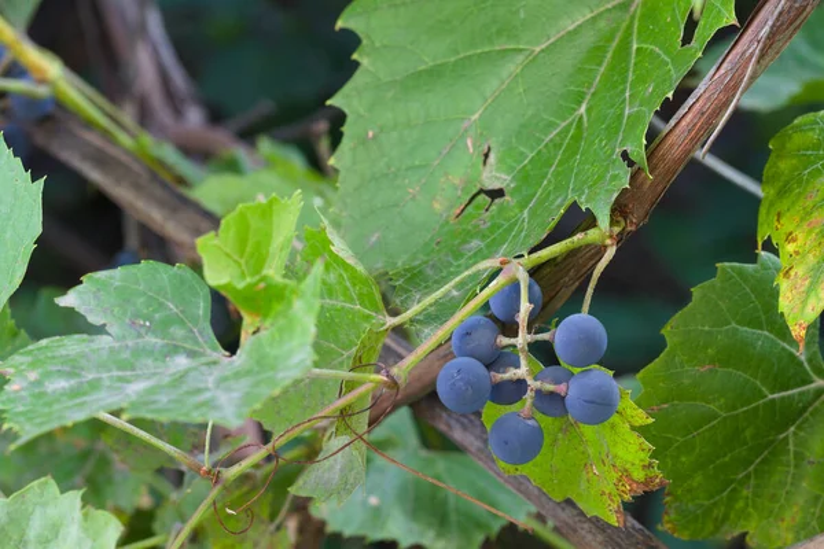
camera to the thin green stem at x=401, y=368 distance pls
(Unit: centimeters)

24.9 cm

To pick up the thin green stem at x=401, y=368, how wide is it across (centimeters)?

0.3 cm

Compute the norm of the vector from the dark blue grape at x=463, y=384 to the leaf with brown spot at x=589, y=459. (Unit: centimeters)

3.5 cm

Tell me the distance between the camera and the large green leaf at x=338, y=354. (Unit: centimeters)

27.2 cm

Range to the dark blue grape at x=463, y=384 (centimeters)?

24.2 cm

